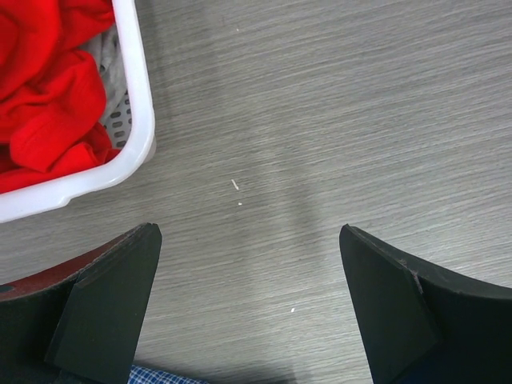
For the next grasp on the white basket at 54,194, shift left or shift right?
left
is the cloth at 52,92 on the gripper's right side
(Y/N)
N
How much more must the gripper move forward for its fingers to be level with the white basket?
about 0.036 m
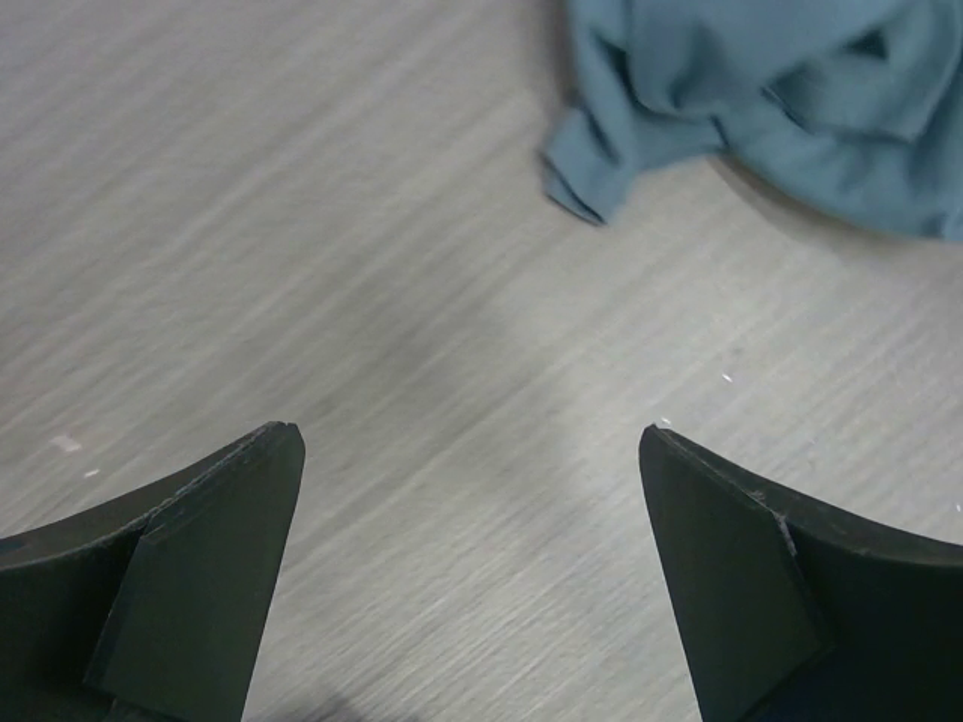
For the next grasp on the cloth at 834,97, shift left or shift right?
right
How much more must the gripper move forward for its fingers to be level with the cloth?
about 0.151 m
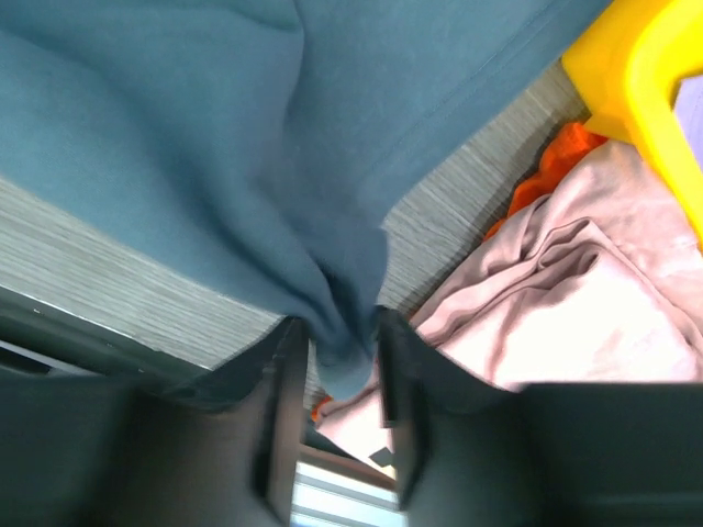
For the next grasp on the yellow tray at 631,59, shift left or shift right?
right
How much more must the gripper move forward for its fingers to be level with the yellow tray?
about 0.069 m
